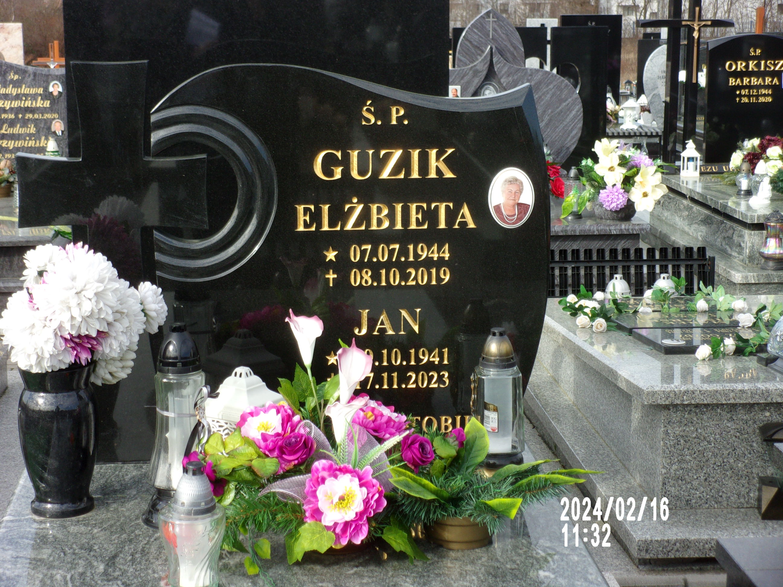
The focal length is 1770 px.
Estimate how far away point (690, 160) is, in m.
9.939
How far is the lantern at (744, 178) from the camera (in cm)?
908.8
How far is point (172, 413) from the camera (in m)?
3.007
